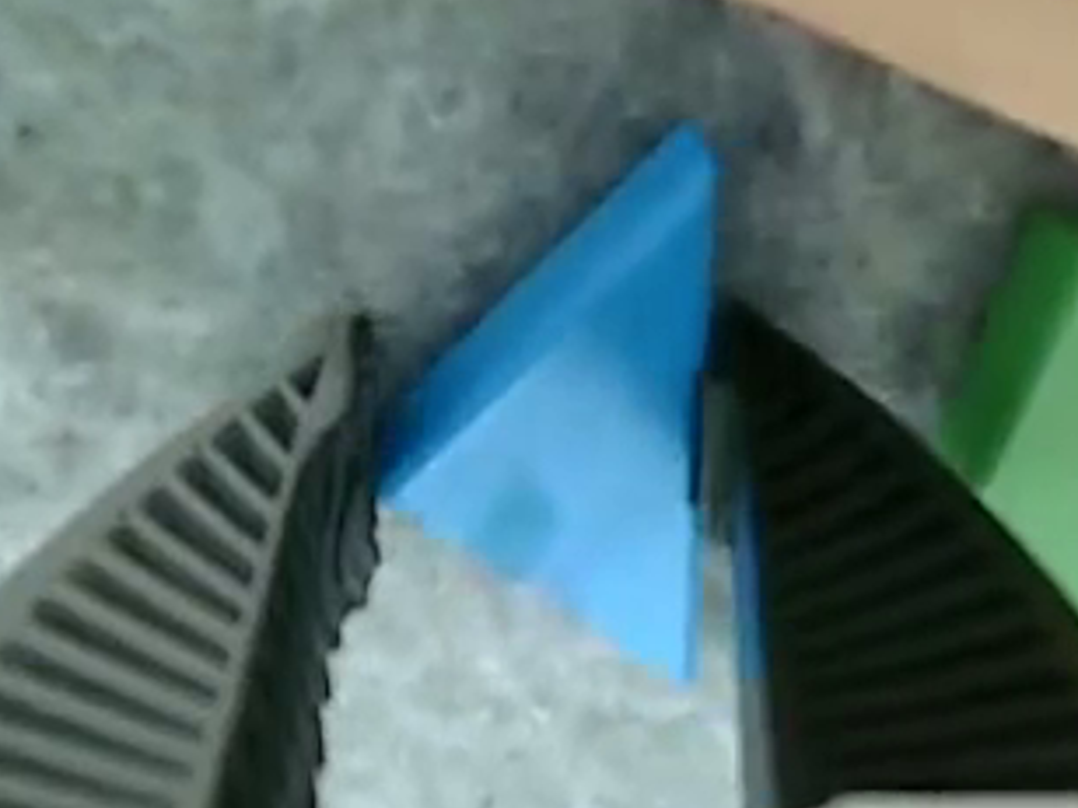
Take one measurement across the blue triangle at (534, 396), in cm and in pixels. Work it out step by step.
Real span ≈ 2.2 cm
Endpoints: (409, 390), (699, 404)
Span in pixels = √((699 − 409)² + (404 − 390)²) = 290 px
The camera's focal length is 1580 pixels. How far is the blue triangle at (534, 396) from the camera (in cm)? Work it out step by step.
Distance from the camera = focal length × real span ÷ span in pixels = 1580 × 2.2 ÷ 290 = 12.0 cm
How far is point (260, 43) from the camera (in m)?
0.10
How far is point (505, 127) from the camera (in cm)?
10.9
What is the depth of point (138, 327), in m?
0.11
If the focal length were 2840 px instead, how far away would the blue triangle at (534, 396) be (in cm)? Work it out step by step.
Distance from the camera = focal length × real span ÷ span in pixels = 2840 × 2.2 ÷ 290 = 21.5 cm
